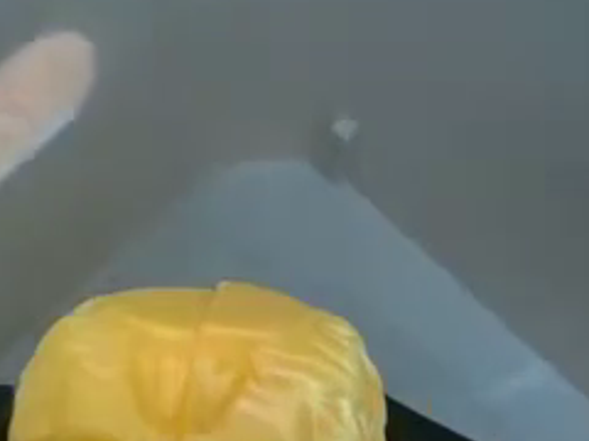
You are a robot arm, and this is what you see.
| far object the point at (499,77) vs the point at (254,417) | The point at (499,77) |
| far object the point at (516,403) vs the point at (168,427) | The point at (516,403) |
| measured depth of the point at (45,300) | 14.3 centimetres |
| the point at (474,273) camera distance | 15.3 centimetres |
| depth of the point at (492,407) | 14.9 centimetres |
